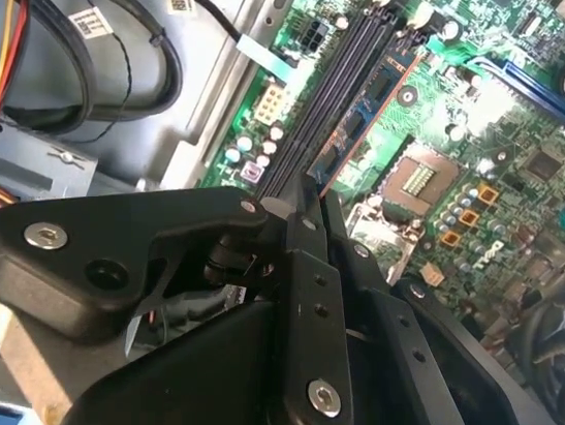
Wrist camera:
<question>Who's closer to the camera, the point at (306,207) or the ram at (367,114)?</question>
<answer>point at (306,207)</answer>
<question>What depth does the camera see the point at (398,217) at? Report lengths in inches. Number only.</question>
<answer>11</answer>
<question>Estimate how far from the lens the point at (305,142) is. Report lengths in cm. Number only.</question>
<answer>23</answer>
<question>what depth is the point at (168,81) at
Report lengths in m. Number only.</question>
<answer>0.23</answer>
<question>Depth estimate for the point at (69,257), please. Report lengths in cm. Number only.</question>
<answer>7</answer>
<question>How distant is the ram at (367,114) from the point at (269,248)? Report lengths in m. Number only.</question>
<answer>0.14</answer>
